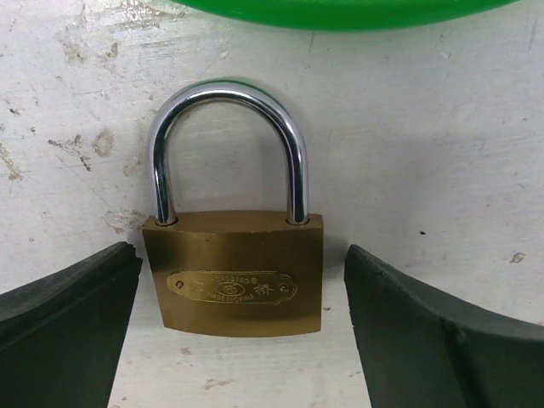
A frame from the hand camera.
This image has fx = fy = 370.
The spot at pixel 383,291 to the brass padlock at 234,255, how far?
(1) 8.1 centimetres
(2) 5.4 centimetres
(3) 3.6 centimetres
2
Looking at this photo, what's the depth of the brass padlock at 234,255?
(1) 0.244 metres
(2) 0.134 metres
2
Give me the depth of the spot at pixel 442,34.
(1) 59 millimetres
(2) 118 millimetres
2
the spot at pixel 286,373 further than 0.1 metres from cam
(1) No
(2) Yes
2
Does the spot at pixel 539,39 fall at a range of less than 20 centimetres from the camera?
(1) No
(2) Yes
2
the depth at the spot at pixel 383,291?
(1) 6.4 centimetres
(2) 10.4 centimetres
2
